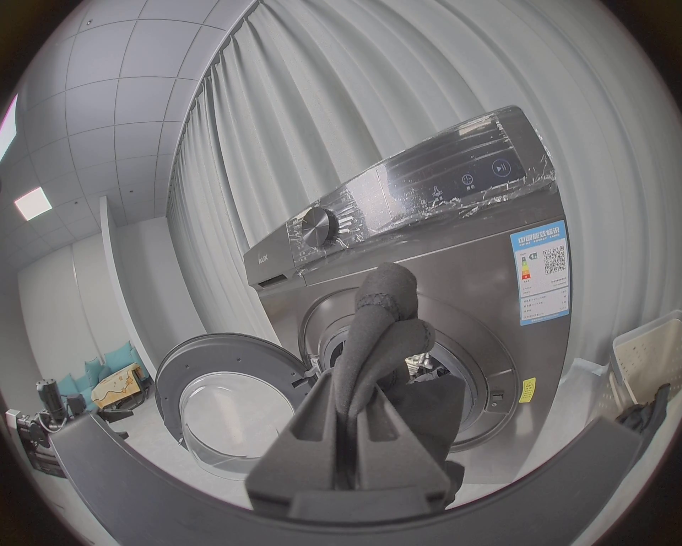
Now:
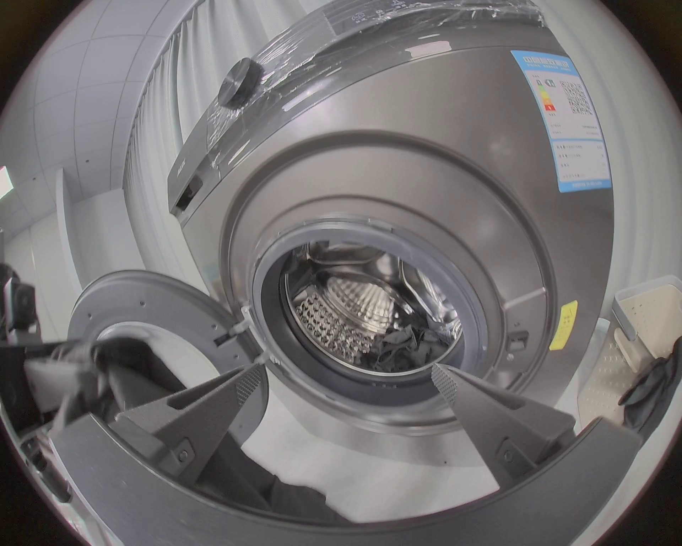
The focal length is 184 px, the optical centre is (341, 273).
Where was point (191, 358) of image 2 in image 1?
[273, 396]
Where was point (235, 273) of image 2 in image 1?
[310, 338]
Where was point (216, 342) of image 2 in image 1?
[293, 385]
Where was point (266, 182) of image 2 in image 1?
[341, 296]
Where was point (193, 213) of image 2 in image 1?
[276, 294]
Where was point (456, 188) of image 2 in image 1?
[457, 322]
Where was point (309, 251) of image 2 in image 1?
hidden
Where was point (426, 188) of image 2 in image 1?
[440, 320]
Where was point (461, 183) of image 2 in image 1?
[460, 320]
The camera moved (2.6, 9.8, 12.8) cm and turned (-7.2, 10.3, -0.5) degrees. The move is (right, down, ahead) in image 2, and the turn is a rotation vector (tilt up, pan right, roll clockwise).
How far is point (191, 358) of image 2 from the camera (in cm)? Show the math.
Same point in image 1: (273, 396)
Lens distortion: too large to triangulate
Depth ~ 24.3 cm
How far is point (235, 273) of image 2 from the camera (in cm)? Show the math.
Same point in image 1: (310, 338)
Lens distortion: too large to triangulate
Depth ~ 27.4 cm
